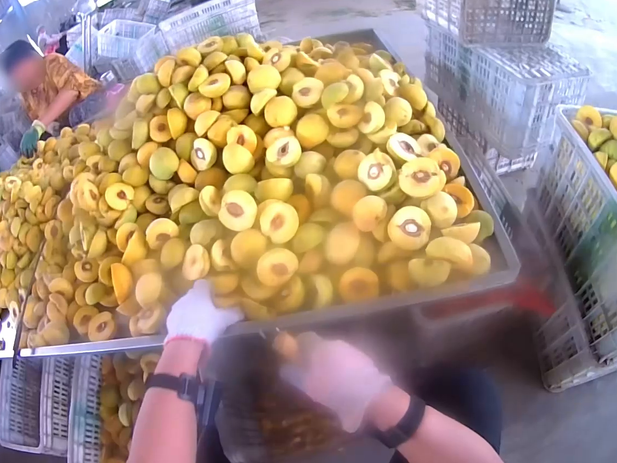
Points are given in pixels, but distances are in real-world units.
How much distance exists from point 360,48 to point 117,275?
944 mm

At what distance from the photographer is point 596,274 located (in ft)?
1.643

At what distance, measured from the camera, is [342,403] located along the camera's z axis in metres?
0.339

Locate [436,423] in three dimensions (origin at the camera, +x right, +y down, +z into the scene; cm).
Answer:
(14.0, 21.2, 30.9)

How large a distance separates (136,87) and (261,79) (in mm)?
324

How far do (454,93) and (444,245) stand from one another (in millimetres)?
821

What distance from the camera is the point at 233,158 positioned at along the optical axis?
65.3cm

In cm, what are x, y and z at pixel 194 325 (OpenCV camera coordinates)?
(-16.6, 13.2, 45.2)

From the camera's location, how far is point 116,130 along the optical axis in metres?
0.719

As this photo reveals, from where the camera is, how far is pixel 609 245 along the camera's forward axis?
1.488 feet

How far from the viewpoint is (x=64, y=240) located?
2.614 feet

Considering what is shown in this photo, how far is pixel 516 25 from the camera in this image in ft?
2.266

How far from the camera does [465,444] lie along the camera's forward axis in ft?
0.918

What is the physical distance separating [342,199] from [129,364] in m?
0.724

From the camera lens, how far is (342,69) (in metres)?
0.675

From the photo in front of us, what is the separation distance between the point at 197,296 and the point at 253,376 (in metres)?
0.419

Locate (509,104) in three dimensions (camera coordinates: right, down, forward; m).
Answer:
(0.540, -0.365, 0.761)
